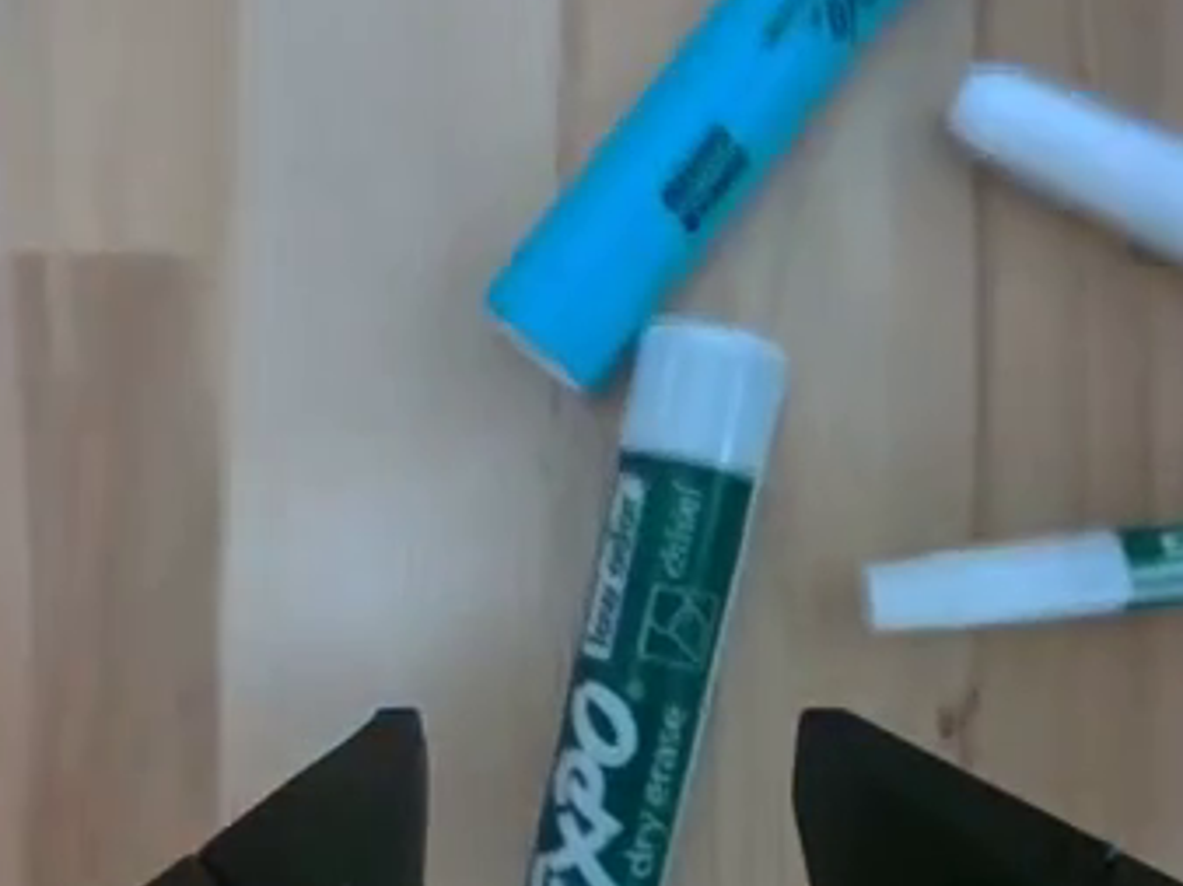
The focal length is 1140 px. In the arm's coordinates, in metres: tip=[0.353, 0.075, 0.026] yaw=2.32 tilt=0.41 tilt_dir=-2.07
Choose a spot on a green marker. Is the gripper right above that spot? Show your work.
Green marker: at (596, 803)
Where the gripper would land: (632, 745)
Error right in the picture ≈ -0.005 m
Error up in the picture ≈ -0.007 m
Picture right, in the arm's axes = (cos(yaw), sin(yaw)) = (cos(2.32), sin(2.32)) = (-0.681, 0.732)
Picture up, in the arm's axes = (-sin(yaw), cos(yaw)) = (-0.732, -0.681)
Move = error right × picture right + error up × picture up = -0.005 × (-0.681, 0.732) + (-0.007) × (-0.732, -0.681) = (0.009, 0.001) m
New position = tip + move = (0.353, 0.075) + (0.009, 0.001) = (0.362, 0.076) m
Distance to move = √(0.009² + 0.001²) = 0.009 m
Lined up (within 0.02 m)? 0.009 < 0.02, so yes
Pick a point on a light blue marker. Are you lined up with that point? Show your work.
Light blue marker: at (705, 141)
Where the gripper would land: (632, 745)
Error right in the picture ≈ 0.008 m
Error up in the picture ≈ 0.070 m
Picture right, in the arm's axes = (cos(yaw), sin(yaw)) = (cos(2.32), sin(2.32)) = (-0.681, 0.732)
Picture up, in the arm's axes = (-sin(yaw), cos(yaw)) = (-0.732, -0.681)
Move = error right × picture right + error up × picture up = 0.008 × (-0.681, 0.732) + 0.070 × (-0.732, -0.681) = (-0.057, -0.042) m
New position = tip + move = (0.353, 0.075) + (-0.057, -0.042) = (0.296, 0.033) m
Distance to move = √((-0.057)² + (-0.042)²) = 0.071 m
Lined up (within 0.02 m)? 0.071 ≥ 0.02, so no
